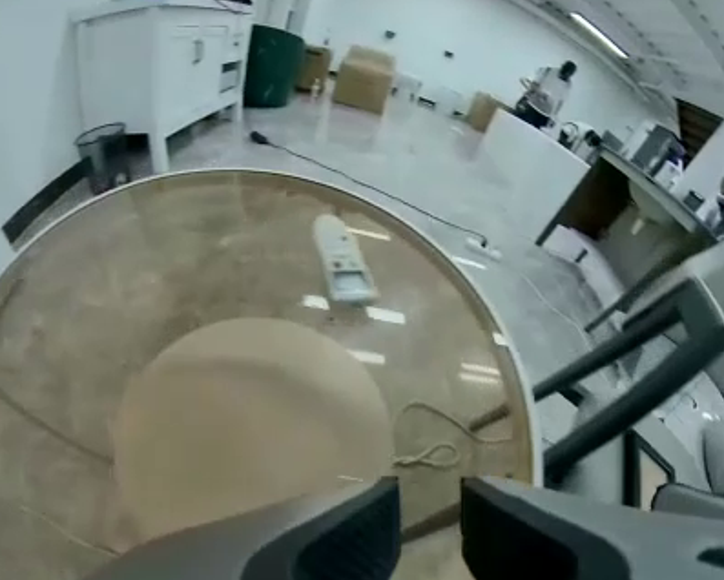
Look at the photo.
(1) What's the camera's distance to the point at [562, 179]?
Solution: 2.06 m
(2) What's the camera's distance to the point at [673, 354]?
Solution: 0.13 m
(3) What's the camera's distance to the point at [611, 197]?
Solution: 1.29 m
(4) What's the camera's distance to the point at [487, 183]?
Solution: 2.25 m
(5) What's the camera's distance to the point at [613, 219]?
Solution: 1.38 m
